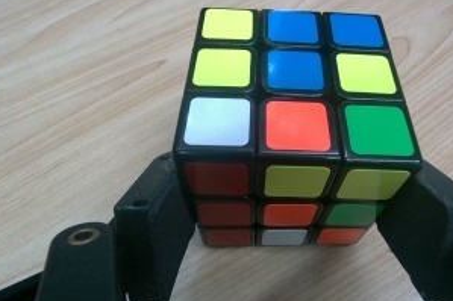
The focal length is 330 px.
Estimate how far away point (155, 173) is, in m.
0.082
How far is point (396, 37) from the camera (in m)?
0.180
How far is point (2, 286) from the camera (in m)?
0.112
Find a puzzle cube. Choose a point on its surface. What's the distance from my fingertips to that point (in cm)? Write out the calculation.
Where the fingertips would meet: pixel (284, 183), depth ≈ 11.4 cm
Puzzle cube: pixel (297, 156), depth ≈ 7.0 cm
Forward = object depth − fingertip depth = 7.0 − 11.4 = -4.4 cm
Right of the fingertips ≈ -0.1 cm
Down from the fingertips ≈ -0.9 cm
Total distance = √(forward² + right² + down²) = √((-4.4)² + (-0.1)² + (-0.9)²) = 4.5 cm
